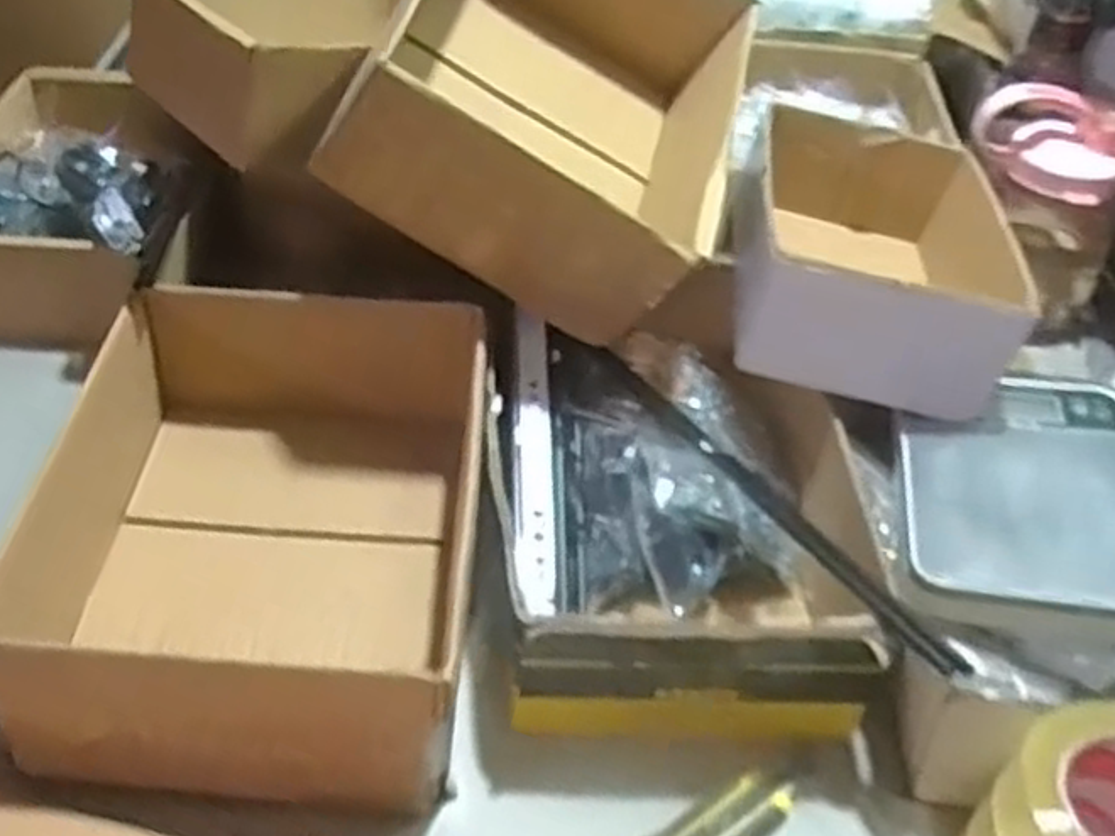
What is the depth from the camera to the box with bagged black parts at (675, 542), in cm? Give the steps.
Opposite edges: (667, 344), (667, 728)
Actual size across the view ≈ 25.9 cm
Size in the image = 728 - 344 = 384 px
Focal length ≈ 1100 px
Depth = focal length × actual size / size in the image = 1100 × 25.9 / 384 = 74.2 cm
